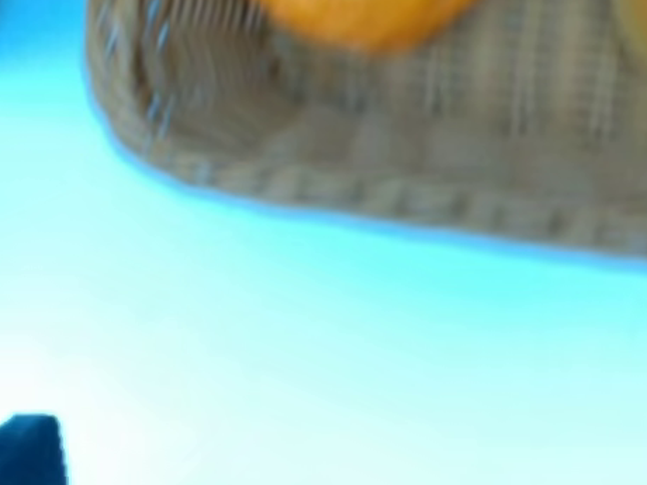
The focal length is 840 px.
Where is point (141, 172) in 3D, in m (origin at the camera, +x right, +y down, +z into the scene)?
(-0.061, -0.024, 0.286)

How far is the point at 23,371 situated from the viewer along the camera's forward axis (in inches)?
11.46

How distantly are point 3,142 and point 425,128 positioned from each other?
0.14m

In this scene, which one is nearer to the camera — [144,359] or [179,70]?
[179,70]

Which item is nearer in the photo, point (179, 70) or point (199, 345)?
point (179, 70)

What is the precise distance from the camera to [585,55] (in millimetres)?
257

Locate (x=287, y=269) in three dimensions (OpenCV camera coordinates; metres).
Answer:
(-0.012, 0.009, 0.281)

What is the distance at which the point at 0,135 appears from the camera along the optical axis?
291mm

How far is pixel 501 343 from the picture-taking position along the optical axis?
27.3cm

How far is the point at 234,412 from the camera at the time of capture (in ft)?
0.93

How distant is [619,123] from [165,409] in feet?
0.56

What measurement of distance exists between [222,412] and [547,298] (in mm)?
113

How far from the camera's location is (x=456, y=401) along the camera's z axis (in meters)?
0.28

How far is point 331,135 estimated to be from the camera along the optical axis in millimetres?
242

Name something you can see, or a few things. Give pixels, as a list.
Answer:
- tan basket (463, 173)

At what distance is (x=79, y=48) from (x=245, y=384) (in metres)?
0.12

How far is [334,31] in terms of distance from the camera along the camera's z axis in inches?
9.07
